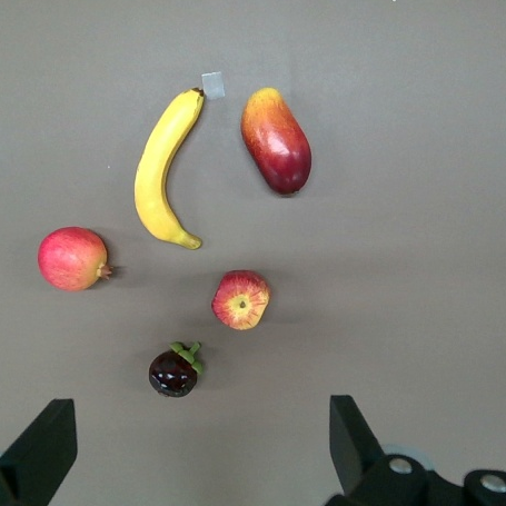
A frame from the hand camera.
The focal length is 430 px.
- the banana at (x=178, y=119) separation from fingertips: 15.3 inches
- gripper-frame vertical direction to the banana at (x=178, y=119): up
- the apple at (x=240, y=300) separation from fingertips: 13.1 inches
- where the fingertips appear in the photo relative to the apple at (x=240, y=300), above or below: below
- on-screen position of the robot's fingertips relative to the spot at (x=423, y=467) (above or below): above
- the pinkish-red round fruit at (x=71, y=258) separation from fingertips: 14.6 inches
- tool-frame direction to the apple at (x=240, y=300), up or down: down
